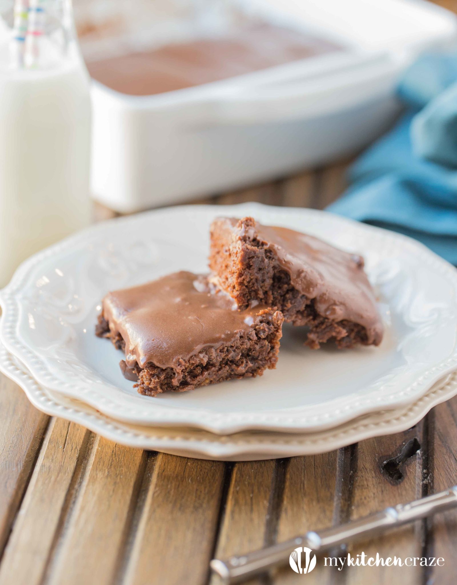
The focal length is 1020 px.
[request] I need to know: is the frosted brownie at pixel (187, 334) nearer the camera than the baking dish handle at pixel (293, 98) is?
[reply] yes
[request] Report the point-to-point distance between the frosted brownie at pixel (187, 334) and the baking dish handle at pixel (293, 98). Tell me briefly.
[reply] My estimate is 19.7 cm.
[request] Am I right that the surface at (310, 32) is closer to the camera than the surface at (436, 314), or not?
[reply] no
